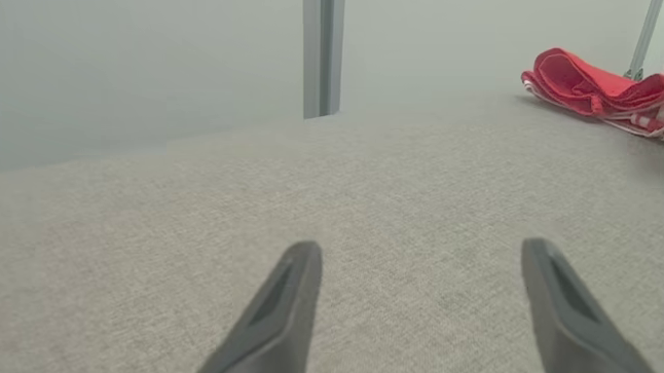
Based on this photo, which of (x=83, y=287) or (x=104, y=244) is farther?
(x=104, y=244)

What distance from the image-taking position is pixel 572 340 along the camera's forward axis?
7.1 cm

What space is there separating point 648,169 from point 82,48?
52.8 centimetres

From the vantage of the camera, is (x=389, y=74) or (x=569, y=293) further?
(x=389, y=74)

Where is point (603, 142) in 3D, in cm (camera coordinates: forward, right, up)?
(37.1, 21.3, 3.6)

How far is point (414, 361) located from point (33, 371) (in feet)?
0.381

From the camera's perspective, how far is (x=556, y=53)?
17.27 inches

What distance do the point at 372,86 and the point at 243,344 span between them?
758 mm

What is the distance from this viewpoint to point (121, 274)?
208 mm

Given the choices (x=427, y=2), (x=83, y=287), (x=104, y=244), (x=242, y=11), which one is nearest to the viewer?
(x=83, y=287)

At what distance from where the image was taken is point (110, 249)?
0.740 feet

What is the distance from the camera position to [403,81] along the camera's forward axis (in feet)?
2.749

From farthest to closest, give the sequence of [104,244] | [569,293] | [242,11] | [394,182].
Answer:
[242,11]
[394,182]
[104,244]
[569,293]

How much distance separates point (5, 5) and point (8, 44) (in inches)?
1.34

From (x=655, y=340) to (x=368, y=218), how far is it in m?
0.136

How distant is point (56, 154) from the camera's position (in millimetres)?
576

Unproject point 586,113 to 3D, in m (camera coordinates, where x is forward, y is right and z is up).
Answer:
(0.418, 0.222, 0.066)

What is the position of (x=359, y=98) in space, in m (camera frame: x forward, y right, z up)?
(0.803, 0.044, 0.137)

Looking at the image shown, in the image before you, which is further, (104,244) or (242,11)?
(242,11)

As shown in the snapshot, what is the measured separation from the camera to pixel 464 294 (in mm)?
194

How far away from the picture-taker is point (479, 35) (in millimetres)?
892

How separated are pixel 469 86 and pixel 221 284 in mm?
821

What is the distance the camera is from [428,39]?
32.72 inches
